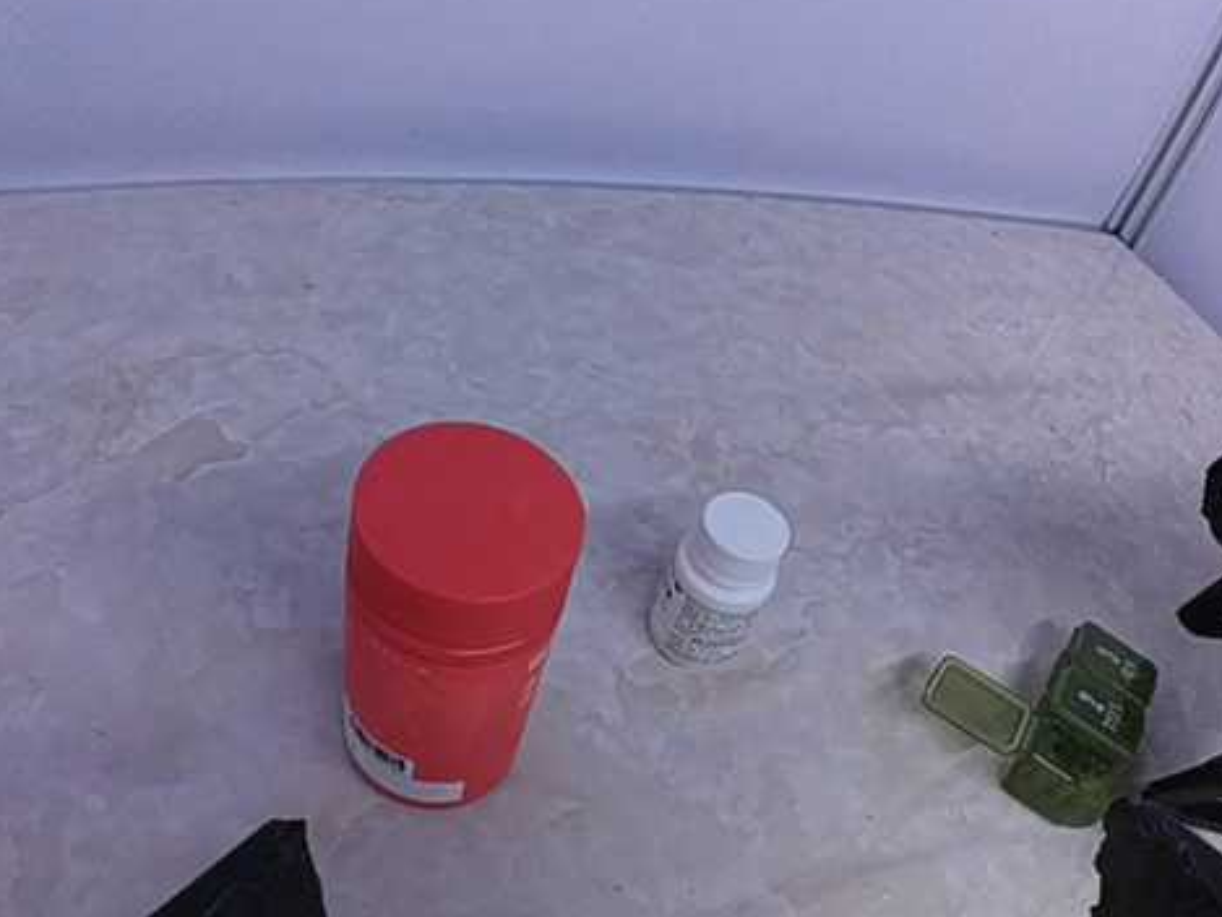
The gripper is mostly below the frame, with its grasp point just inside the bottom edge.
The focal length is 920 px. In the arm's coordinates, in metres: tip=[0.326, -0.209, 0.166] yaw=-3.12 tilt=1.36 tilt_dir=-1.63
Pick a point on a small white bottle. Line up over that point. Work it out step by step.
Small white bottle: pixel (723, 574)
Where the gripper would land: below the picture
Offset right in the picture ≈ 0.042 m
Offset up in the picture ≈ 0.146 m
Picture right, in the arm's axes = (cos(yaw), sin(yaw)) = (cos(-3.12), sin(-3.12)) = (-1.000, -0.022)
Picture up, in the arm's axes = (-sin(yaw), cos(yaw)) = (0.022, -1.000)
Move = offset right * picture right + offset up * picture up = 0.042 * (-1.000, -0.022) + 0.146 * (0.022, -1.000) = (-0.039, -0.147) m
Goal = tip + move = (0.326, -0.209) + (-0.039, -0.147) = (0.287, -0.356) m
Distance to move = sqrt((-0.039)^2 + (-0.147)^2) = 0.152 m
Lined up already (within 0.02 m)? 0.152 >= 0.02, so no
